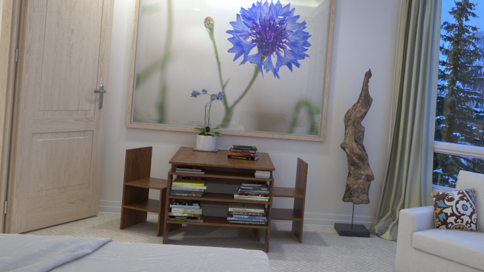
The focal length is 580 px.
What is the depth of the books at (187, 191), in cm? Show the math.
Endpoints: (170, 190), (203, 192)
Physical span ≈ 23.5 cm
Apparent span = √((203 − 170)² + (192 − 190)²) = 33 px
Depth = focal length × physical span ÷ apparent span = 580 × 23.5 ÷ 33 = 413.0 cm
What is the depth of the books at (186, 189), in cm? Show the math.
Endpoints: (170, 188), (205, 189)
Physical span ≈ 24.4 cm
Apparent span = √((205 − 170)² + (189 − 188)²) = 35 px
Depth = focal length × physical span ÷ apparent span = 580 × 24.4 ÷ 35 = 404.3 cm
